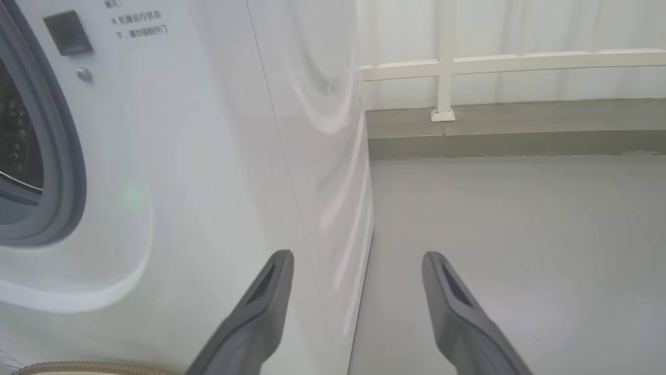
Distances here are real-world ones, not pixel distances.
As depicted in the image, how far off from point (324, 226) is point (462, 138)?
761mm

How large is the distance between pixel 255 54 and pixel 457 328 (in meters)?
0.195

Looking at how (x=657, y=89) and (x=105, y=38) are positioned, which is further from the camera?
(x=657, y=89)

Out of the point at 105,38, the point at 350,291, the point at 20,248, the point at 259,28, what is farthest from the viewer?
the point at 350,291

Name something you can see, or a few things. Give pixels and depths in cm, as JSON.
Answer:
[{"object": "white railing", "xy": [561, 58], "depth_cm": 94.4}]

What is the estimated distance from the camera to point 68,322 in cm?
36.1

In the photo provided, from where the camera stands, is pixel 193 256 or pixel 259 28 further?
pixel 193 256

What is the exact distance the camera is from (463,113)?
1105 millimetres

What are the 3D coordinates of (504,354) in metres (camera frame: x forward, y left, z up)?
(0.064, -0.037, -0.036)

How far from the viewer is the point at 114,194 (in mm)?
266

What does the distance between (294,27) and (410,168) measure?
2.495ft

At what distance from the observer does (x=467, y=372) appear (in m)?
0.068

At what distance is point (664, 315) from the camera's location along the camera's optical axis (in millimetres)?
454

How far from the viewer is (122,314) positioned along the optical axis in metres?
0.324

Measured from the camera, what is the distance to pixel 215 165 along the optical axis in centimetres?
20.7

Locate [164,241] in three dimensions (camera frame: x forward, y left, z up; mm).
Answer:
(252, 129, -42)

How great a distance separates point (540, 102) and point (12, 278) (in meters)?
1.353

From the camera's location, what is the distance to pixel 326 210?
35.6 centimetres
